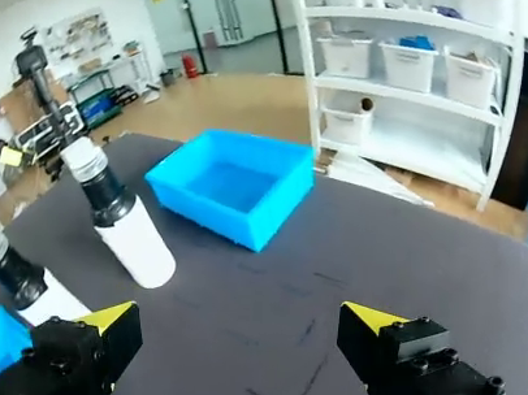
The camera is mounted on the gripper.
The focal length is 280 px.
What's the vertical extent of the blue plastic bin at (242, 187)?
7.3 centimetres

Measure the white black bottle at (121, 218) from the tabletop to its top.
19.8 centimetres

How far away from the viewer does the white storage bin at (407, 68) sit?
100.8 centimetres

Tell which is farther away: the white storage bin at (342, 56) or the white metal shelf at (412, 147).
The white metal shelf

